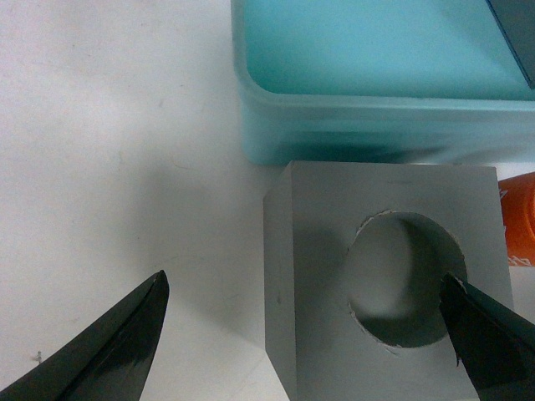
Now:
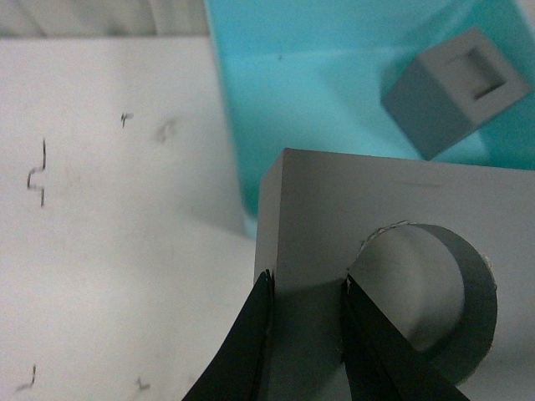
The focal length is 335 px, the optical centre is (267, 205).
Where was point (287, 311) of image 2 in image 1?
moved
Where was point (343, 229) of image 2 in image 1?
moved
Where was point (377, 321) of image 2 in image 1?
on the gripper
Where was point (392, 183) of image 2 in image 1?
moved
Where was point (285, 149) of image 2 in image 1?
moved
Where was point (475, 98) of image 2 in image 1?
out of view
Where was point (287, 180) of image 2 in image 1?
moved
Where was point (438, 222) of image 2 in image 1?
moved
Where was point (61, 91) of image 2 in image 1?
out of view
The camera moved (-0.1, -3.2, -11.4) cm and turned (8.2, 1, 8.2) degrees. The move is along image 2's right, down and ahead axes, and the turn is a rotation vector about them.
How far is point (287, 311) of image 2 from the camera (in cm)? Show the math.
Match in image 1: it moved, so can't triangulate
Depth ≈ 9.0 cm
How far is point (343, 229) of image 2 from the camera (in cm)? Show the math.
Match in image 1: it moved, so can't triangulate
Depth ≈ 9.4 cm
